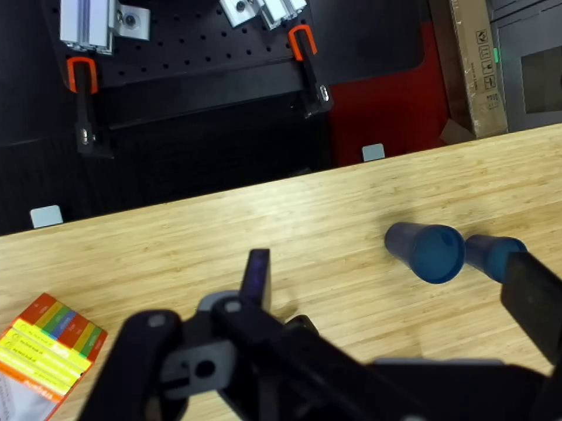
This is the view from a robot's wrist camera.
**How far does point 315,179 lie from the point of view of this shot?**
665 millimetres

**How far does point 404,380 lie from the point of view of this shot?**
89 millimetres

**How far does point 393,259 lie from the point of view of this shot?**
707 millimetres

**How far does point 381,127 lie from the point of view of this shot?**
1542 millimetres

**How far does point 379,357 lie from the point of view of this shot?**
723 millimetres

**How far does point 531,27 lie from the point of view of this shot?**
1320 millimetres

